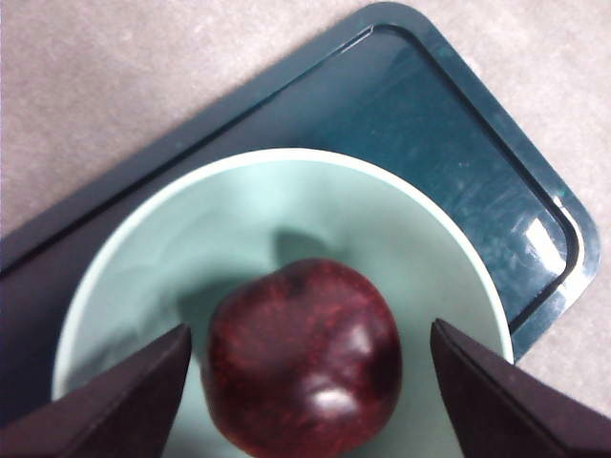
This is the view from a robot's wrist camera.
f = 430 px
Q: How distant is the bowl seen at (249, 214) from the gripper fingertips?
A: Approximately 5.0 cm.
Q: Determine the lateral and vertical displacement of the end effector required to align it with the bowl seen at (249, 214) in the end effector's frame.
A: Left 2.3 cm, up 2.3 cm.
